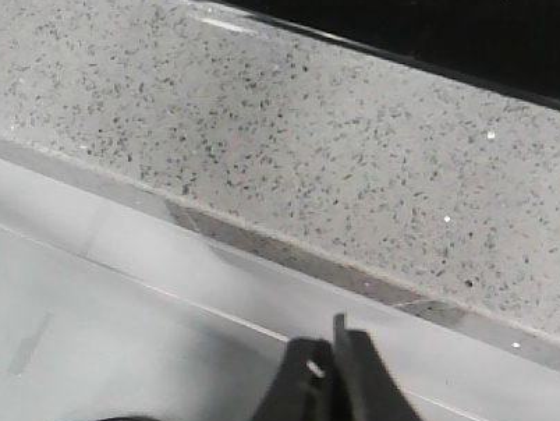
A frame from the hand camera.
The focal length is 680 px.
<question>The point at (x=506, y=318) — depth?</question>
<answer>From the viewpoint of this photo, the point at (x=506, y=318) is 23.3cm away.</answer>
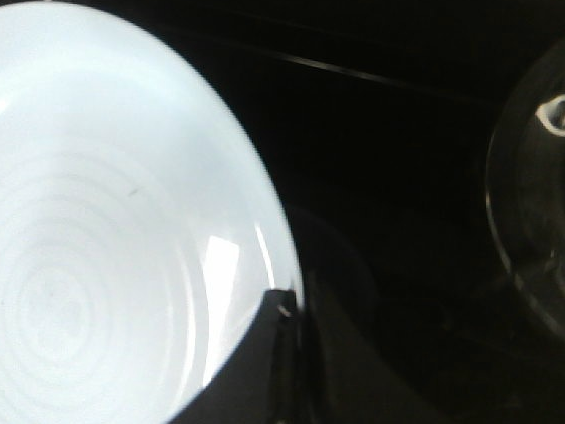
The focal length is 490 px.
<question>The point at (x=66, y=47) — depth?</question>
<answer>From the viewpoint of this photo, the point at (x=66, y=47) is 13.6cm away.</answer>
